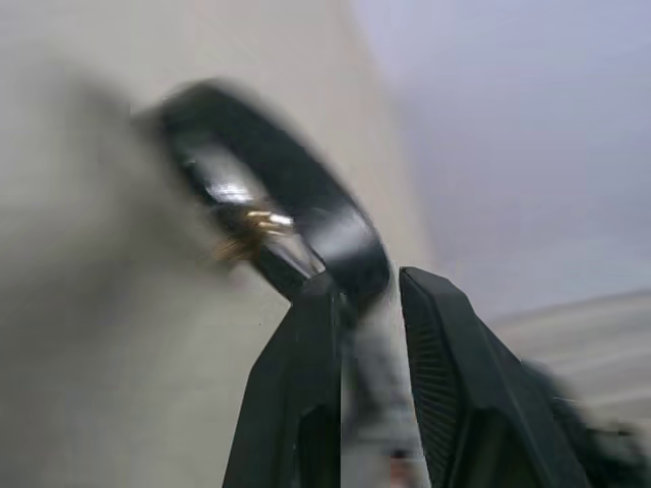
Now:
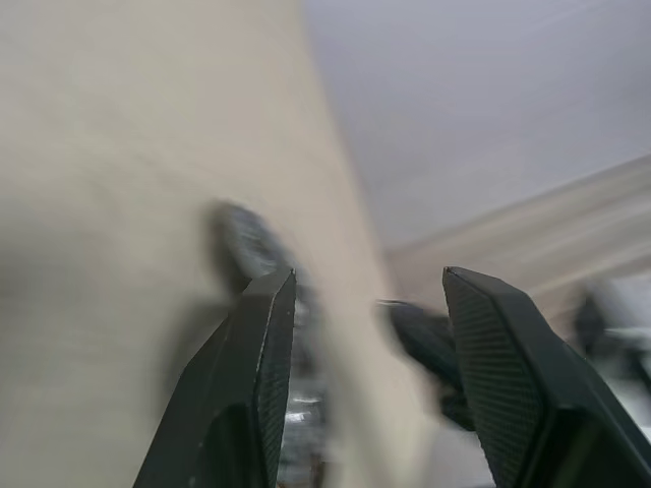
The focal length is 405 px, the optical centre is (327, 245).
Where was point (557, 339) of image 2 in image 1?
on the gripper
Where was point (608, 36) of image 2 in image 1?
out of view
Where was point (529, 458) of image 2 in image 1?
on the gripper
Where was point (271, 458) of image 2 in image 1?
on the gripper
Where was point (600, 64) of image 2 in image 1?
out of view
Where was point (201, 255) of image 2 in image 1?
hidden
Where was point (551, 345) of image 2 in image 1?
on the gripper
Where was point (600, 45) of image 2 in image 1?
out of view
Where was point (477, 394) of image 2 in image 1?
on the gripper
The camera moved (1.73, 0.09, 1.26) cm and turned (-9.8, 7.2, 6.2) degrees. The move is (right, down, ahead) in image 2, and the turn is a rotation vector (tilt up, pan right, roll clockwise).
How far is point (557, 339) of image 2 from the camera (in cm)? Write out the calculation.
In image 1: it moves with the camera, so can't triangulate
Depth by eye ≈ 6.7 cm
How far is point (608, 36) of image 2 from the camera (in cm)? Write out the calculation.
In image 1: out of view, so can't triangulate
Depth by eye ≈ 89.9 cm
